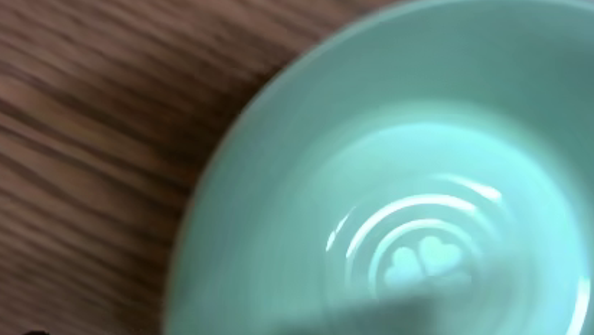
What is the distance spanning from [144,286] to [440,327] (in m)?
0.08

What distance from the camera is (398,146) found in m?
0.13

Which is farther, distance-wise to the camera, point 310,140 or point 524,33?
point 310,140

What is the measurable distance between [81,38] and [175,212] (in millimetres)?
56

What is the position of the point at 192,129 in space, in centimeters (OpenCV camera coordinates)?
(-2.9, -1.1, 13.2)

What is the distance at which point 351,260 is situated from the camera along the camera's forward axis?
0.13 m

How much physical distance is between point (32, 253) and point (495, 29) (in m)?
0.13

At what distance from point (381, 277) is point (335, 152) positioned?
37mm

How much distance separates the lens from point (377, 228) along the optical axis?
0.13 m

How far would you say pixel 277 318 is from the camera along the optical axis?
0.13 metres

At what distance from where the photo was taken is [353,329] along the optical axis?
130 millimetres

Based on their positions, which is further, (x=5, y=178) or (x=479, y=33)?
(x=5, y=178)

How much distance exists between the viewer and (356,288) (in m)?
0.13

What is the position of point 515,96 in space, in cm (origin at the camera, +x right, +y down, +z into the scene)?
(5.4, -1.7, 11.7)

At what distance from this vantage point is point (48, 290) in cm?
12.9

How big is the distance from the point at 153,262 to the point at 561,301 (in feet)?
0.37

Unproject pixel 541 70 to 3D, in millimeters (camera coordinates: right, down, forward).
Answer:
(53, -21, 104)

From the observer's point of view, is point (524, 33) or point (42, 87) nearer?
point (524, 33)

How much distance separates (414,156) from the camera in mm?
130

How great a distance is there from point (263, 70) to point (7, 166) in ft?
0.25

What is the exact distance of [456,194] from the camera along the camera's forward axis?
0.13 meters
